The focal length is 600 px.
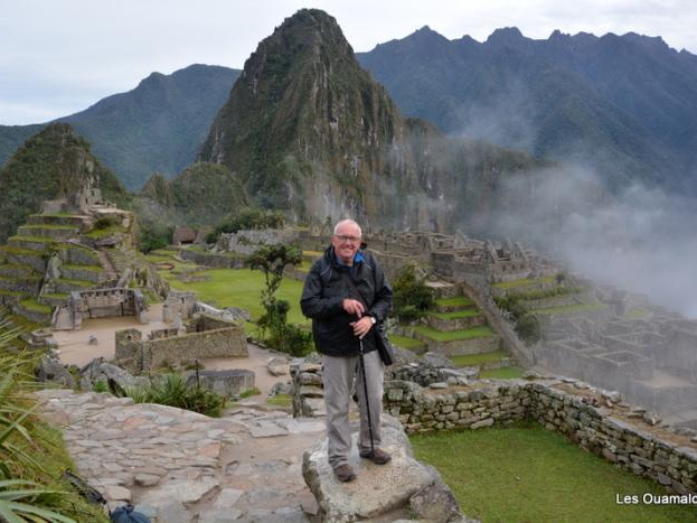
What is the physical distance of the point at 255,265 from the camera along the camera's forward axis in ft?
132

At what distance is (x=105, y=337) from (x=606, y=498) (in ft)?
58.9

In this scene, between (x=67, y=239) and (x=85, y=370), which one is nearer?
(x=85, y=370)

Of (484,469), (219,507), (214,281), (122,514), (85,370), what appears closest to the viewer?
(122,514)

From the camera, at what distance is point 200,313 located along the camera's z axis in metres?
22.1

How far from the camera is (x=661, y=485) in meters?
6.66

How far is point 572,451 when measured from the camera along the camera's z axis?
24.9ft

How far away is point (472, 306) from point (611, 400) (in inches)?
1231

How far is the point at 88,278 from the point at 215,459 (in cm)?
2524

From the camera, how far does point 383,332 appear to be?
4.54 meters

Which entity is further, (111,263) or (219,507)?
(111,263)

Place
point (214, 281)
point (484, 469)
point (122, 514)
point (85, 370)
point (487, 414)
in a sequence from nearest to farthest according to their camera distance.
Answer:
point (122, 514) → point (484, 469) → point (487, 414) → point (85, 370) → point (214, 281)

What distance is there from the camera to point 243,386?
47.4 ft

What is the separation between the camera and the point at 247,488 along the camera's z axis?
5.21 meters

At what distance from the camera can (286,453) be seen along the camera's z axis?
6.06 m

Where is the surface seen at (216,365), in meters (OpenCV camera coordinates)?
(-3.83, 3.02, 17.36)

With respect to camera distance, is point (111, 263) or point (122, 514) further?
point (111, 263)

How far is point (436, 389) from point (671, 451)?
2941mm

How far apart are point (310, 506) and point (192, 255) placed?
2314 inches

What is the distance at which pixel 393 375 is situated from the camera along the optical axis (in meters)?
10.4

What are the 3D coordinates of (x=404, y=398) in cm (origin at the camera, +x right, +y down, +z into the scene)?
(72, 177, 776)

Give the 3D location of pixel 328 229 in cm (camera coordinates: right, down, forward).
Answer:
(-256, -411, 7611)

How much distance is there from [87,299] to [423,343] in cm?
1776
